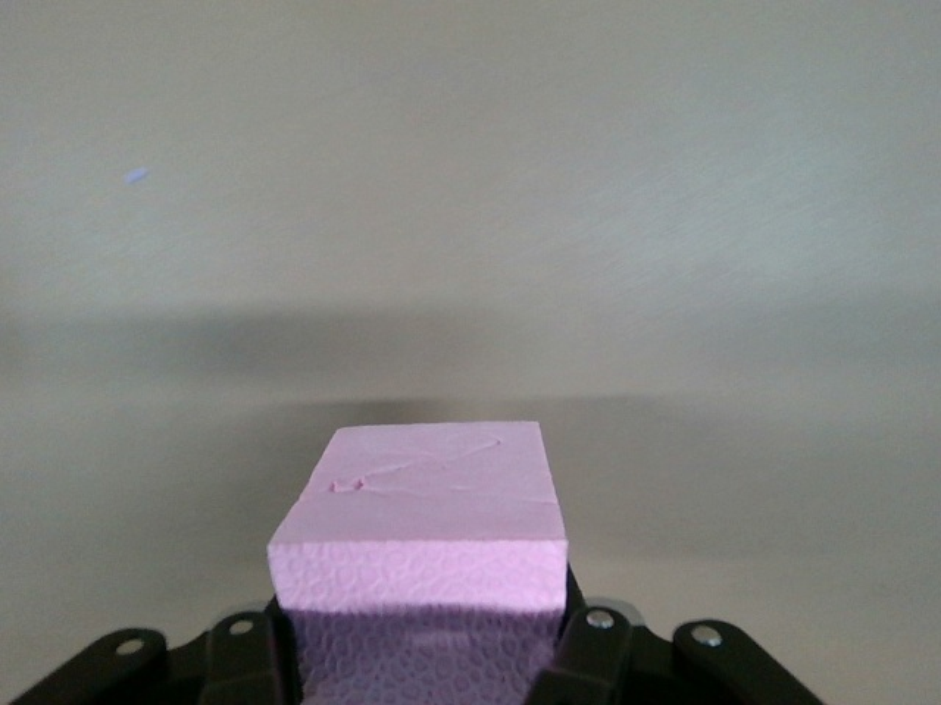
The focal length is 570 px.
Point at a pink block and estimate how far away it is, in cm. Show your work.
Location: (416, 557)
Opposite edges: (269, 563), (565, 563)
Span in the image = 565 - 269 = 296 px
True span ~ 5.9 cm
Depth = focal length * true span / span in the image = 570 * 5.9 / 296 = 11.4 cm
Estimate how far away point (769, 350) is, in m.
0.252
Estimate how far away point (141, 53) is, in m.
0.243
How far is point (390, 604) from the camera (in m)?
0.113
